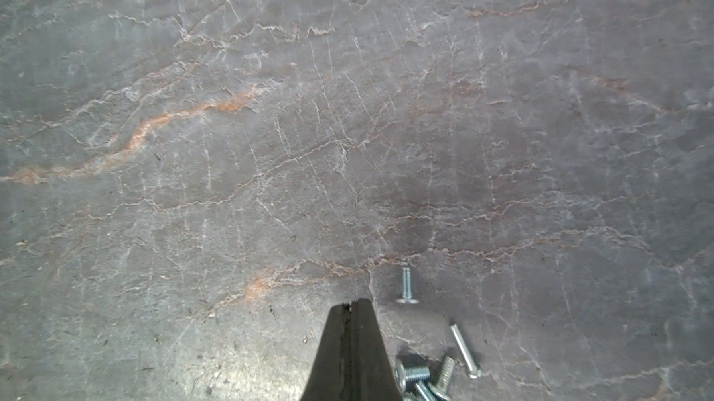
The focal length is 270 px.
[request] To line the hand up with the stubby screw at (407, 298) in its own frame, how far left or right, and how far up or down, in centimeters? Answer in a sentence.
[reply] The gripper should go 2.9 cm to the right and 2.7 cm down.
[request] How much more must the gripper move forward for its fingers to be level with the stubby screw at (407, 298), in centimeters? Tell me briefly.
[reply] About 3.3 cm along the axis.
